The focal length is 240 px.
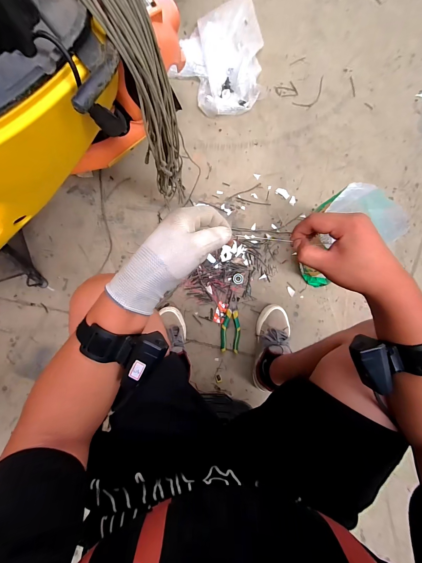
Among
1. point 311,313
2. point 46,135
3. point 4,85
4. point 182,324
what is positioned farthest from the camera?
point 311,313

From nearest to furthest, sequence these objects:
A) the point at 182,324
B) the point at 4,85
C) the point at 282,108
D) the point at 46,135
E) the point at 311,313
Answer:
the point at 4,85, the point at 46,135, the point at 182,324, the point at 311,313, the point at 282,108

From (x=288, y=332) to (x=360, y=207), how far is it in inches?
16.86

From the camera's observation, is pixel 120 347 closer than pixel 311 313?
Yes

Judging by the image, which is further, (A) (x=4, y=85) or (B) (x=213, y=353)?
(B) (x=213, y=353)

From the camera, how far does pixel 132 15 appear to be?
0.30 metres

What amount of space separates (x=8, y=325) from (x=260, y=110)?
1.13 metres

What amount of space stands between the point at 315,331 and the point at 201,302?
40.2cm

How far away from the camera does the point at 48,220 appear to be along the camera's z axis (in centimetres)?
78.3

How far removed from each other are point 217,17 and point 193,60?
229 millimetres

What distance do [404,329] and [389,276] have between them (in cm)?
6.1

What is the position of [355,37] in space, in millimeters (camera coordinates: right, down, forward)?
(593, -1001, 991)

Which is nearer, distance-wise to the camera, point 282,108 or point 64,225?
point 64,225

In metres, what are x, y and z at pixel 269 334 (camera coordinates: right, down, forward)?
(0.175, 0.159, 0.727)

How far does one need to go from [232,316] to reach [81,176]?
2.315 feet

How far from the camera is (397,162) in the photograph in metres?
0.93

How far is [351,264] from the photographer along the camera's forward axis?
26.6 centimetres

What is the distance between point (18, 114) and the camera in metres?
0.29

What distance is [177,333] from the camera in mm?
716

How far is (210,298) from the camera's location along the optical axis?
0.80 meters

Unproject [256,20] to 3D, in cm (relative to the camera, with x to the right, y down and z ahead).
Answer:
(18.0, -103.1, 95.4)

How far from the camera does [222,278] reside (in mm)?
815

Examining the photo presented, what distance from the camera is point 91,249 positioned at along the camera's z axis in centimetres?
77.1
